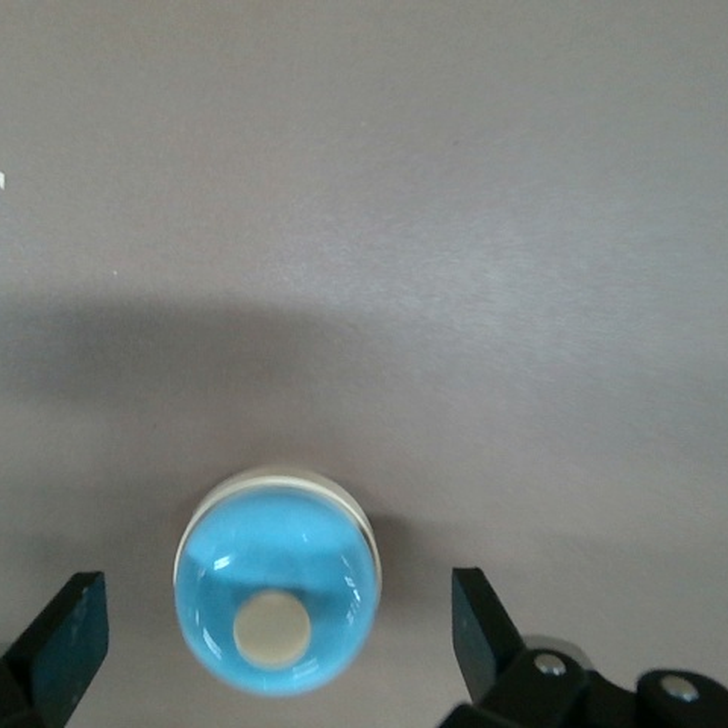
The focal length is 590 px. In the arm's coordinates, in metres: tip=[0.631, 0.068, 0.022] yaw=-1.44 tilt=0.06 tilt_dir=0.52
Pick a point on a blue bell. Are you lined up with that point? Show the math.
Blue bell: at (278, 601)
Going straight down, the gripper lands at: (278, 580)
Offset right in the picture ≈ 0.001 m
Offset up in the picture ≈ 0.000 m
Picture right, in the arm's axes = (cos(yaw), sin(yaw)) = (cos(-1.44), sin(-1.44)) = (0.130, -0.991)
Picture up, in the arm's axes = (-sin(yaw), cos(yaw)) = (0.991, 0.130)
Move = offset right * picture right + offset up * picture up = 0.001 * (0.130, -0.991) + 0.000 * (0.991, 0.130) = (0.000, -0.001) m
Goal = tip + move = (0.631, 0.068) + (0.000, -0.001) = (0.631, 0.067) m
Distance to move = sqrt(0.000^2 + (-0.001)^2) = 0.001 m
Lined up (within 0.02 m)? 0.001 < 0.02, so yes
